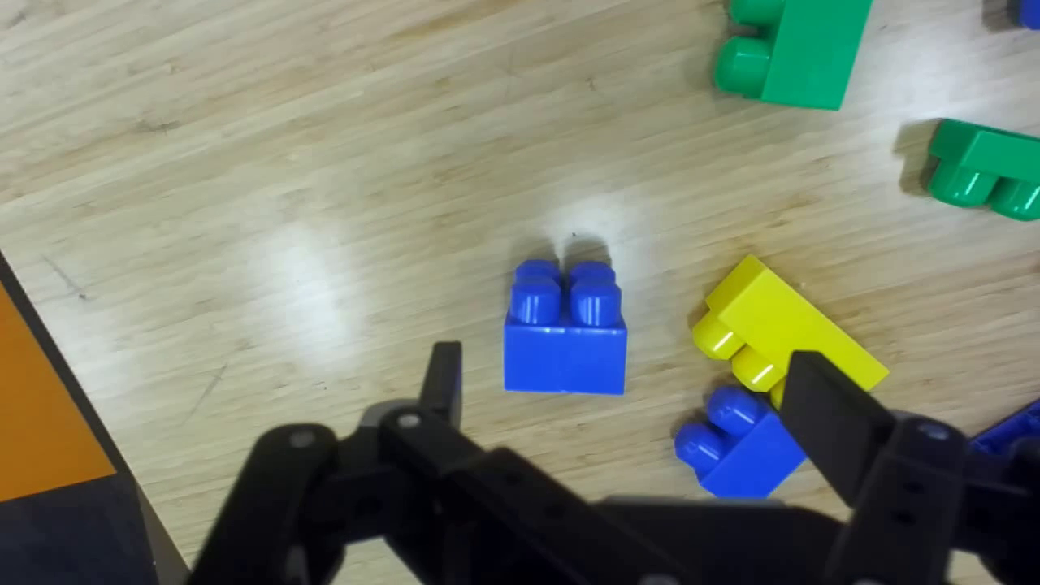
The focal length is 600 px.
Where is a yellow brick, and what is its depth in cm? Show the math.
Location: (760, 323)
Opposite edges: (751, 389), (817, 311)
Span in pixels = sqrt((817 - 751)^2 + (389 - 311)^2) = 102 px
Real span ≈ 5.7 cm
Depth = focal length * real span / span in pixels = 600 * 5.7 / 102 = 33.5 cm
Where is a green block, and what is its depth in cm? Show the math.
Location: (785, 66)
Opposite edges: (733, 38), (855, 56)
Span in pixels = sqrt((855 - 733)^2 + (56 - 38)^2) = 123 px
Real span ≈ 5.5 cm
Depth = focal length * real span / span in pixels = 600 * 5.5 / 123 = 26.8 cm
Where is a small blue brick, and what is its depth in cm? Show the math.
Location: (565, 335)
Opposite edges: (504, 324), (626, 329)
Span in pixels = sqrt((626 - 504)^2 + (329 - 324)^2) = 122 px
Real span ≈ 6.1 cm
Depth = focal length * real span / span in pixels = 600 * 6.1 / 122 = 30.0 cm
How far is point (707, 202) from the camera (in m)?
0.337
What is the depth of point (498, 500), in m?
0.086
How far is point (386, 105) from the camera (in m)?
0.332
